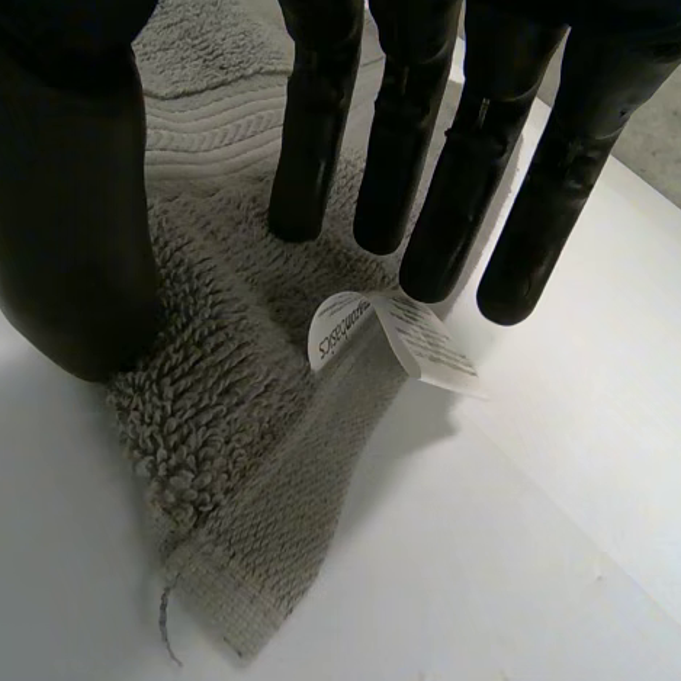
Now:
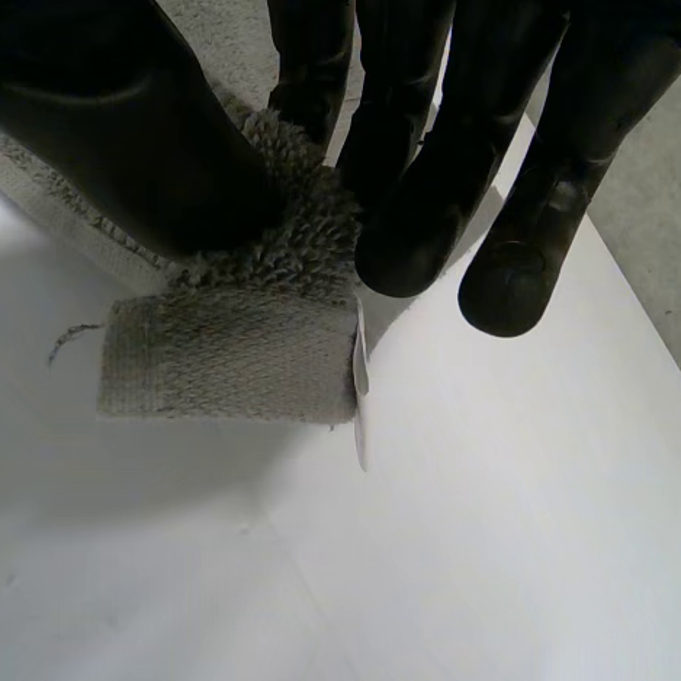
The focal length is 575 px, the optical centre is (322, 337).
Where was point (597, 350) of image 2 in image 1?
out of view
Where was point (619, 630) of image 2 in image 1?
out of view
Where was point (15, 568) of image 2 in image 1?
[415, 664]
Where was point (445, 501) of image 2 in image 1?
out of view
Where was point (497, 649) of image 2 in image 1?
out of view
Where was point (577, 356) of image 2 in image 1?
out of view
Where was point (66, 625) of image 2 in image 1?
out of view
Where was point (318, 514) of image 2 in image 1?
[653, 547]
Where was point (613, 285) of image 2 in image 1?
out of view
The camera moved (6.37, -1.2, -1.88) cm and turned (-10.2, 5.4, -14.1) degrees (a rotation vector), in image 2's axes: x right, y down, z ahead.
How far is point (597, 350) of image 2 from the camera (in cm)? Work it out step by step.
Match in image 1: out of view, so can't triangulate
Depth by eye ≈ 43.8 cm
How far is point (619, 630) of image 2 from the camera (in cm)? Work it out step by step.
Match in image 1: out of view, so can't triangulate
Depth by eye ≈ 29.2 cm
